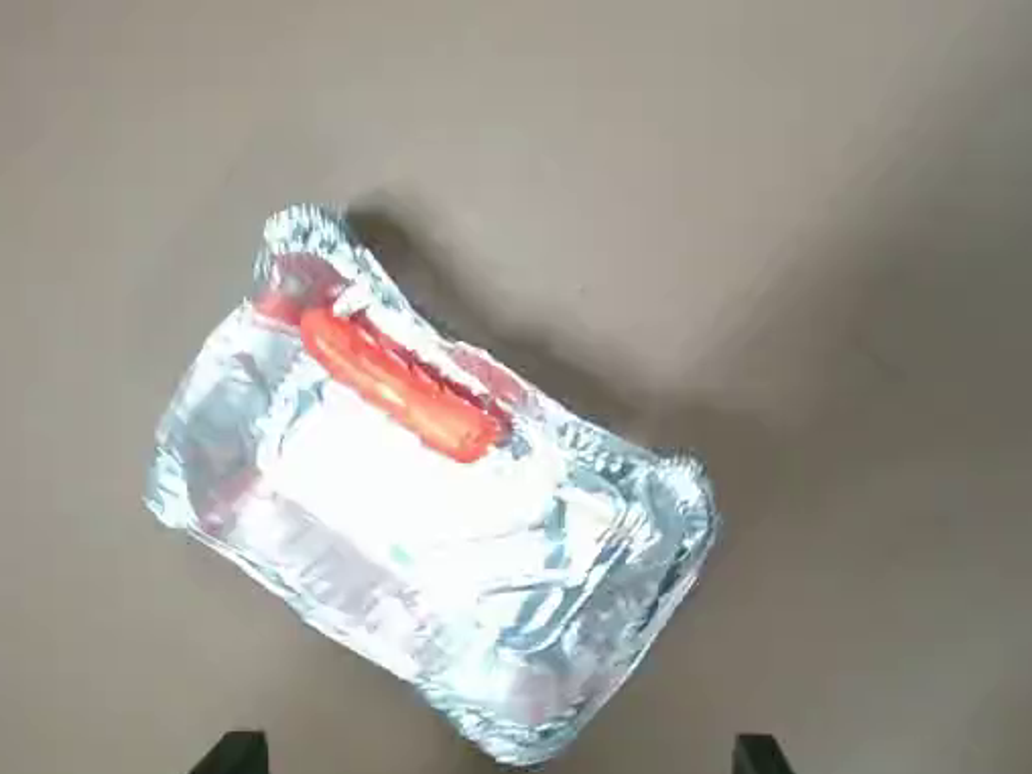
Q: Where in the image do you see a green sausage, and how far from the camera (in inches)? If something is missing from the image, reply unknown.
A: unknown
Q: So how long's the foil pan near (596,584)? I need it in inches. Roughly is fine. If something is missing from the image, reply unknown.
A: 9
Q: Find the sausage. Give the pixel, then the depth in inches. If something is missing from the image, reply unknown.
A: (403,382), 13 inches
